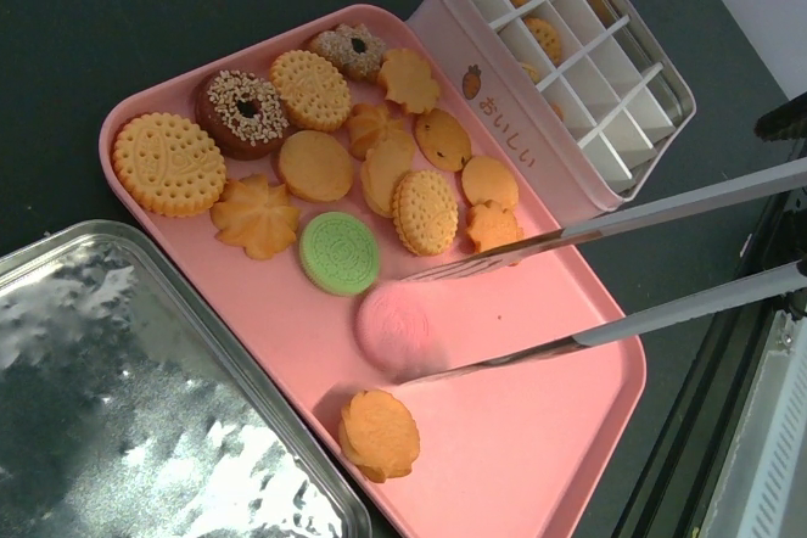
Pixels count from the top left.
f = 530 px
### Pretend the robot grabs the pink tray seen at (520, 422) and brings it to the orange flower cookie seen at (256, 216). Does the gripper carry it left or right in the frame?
left

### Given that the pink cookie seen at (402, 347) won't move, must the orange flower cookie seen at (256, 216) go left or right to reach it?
right

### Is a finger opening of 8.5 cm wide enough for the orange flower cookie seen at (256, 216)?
yes

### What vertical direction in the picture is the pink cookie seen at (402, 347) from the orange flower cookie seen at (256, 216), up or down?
down

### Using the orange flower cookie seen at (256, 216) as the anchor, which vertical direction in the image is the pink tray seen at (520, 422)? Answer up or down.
down

